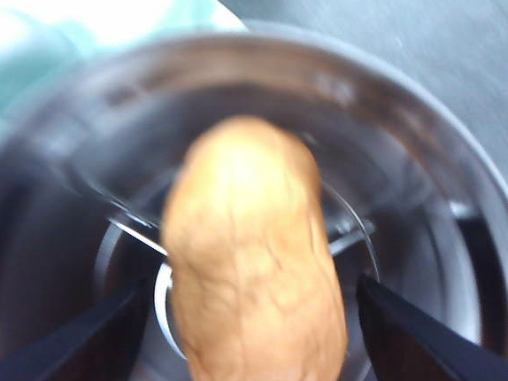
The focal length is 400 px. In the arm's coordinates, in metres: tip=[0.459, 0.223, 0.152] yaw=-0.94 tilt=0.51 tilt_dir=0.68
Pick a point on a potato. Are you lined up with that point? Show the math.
Potato: at (250, 248)
Where the gripper would land: (255, 289)
Error right in the image ≈ -0.002 m
Error up in the image ≈ 0.013 m
Image right, in the arm's axes = (cos(yaw), sin(yaw)) = (cos(-0.94), sin(-0.94)) = (0.590, -0.808)
Image up, in the arm's axes = (-sin(yaw), cos(yaw)) = (0.808, 0.590)
Move = error right * image right + error up * image up = -0.002 * (0.590, -0.808) + 0.013 * (0.808, 0.590) = (0.009, 0.009) m
Target = tip + move = (0.459, 0.223) + (0.009, 0.009) = (0.468, 0.232) m
Distance to move = sqrt(0.009^2 + 0.009^2) = 0.013 m
Lined up (within 0.02 m)? 0.013 < 0.02, so yes
